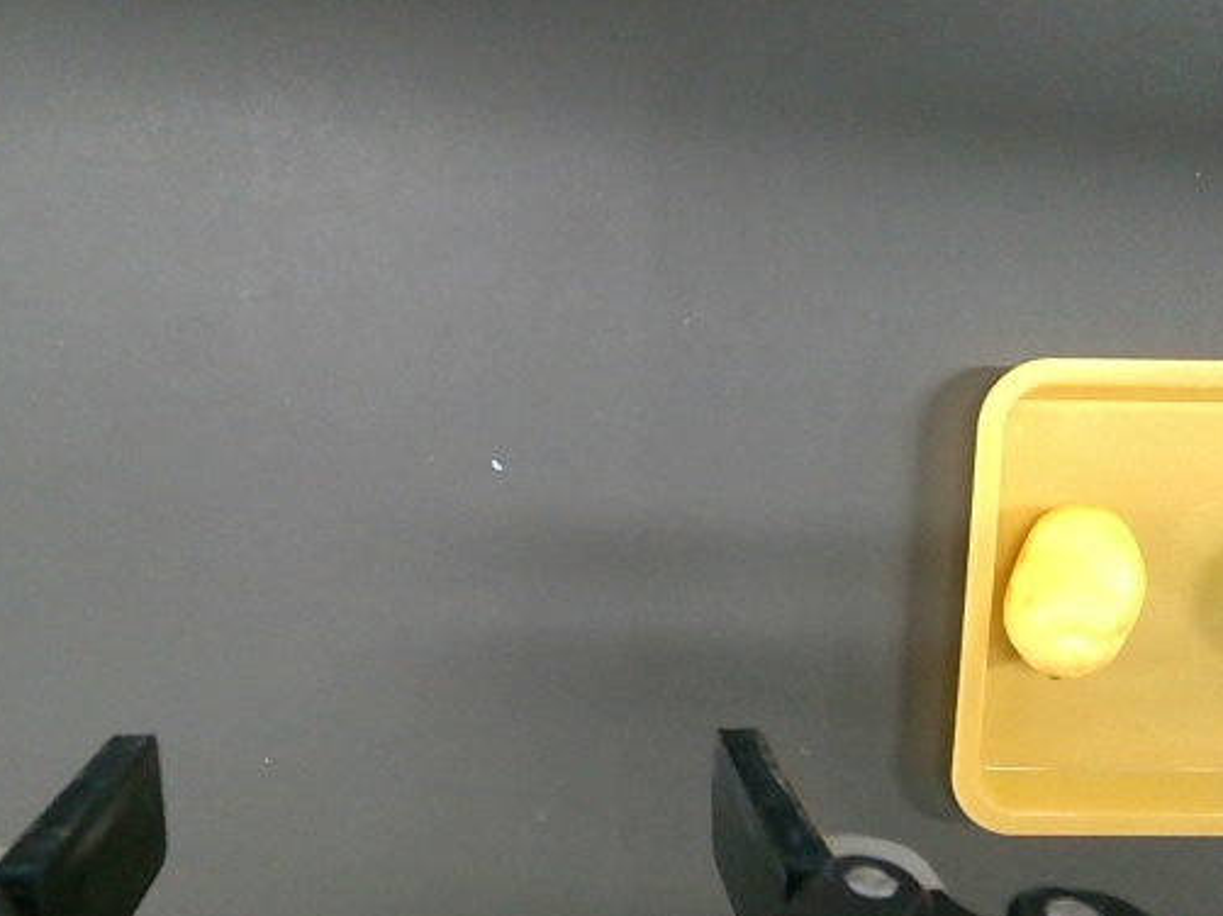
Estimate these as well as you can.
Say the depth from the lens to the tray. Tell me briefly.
The camera is 0.540 metres from the tray.
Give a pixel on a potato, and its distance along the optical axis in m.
x=1073, y=590, 0.483 metres
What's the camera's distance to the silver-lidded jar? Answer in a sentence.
I'd need a view that shows the silver-lidded jar, and this one doesn't.
